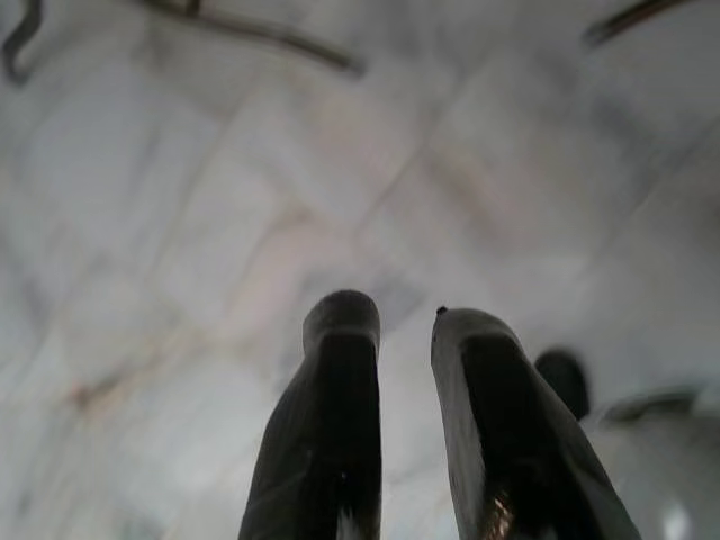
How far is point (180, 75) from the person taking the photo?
79.2 centimetres

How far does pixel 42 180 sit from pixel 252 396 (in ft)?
1.85

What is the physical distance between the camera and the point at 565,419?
83 millimetres

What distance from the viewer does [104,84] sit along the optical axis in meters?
0.82

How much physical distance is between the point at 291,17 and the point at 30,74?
0.51 meters

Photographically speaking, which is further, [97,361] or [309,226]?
[97,361]

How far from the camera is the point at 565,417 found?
8.3 cm

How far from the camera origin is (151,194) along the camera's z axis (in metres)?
0.79

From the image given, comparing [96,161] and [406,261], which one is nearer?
[406,261]

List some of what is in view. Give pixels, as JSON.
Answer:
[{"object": "pale tiled floor", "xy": [203, 169]}]

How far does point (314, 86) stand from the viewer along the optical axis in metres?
0.73

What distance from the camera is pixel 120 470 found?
2.515ft

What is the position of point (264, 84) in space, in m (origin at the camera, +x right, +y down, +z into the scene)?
(-0.163, -0.301, 0.759)

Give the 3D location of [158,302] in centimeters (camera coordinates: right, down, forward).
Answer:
(-34.2, 5.7, 76.5)

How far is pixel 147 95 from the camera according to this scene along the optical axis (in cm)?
80.2

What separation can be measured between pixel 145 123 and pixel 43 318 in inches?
15.49

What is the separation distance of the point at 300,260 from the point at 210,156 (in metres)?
0.25
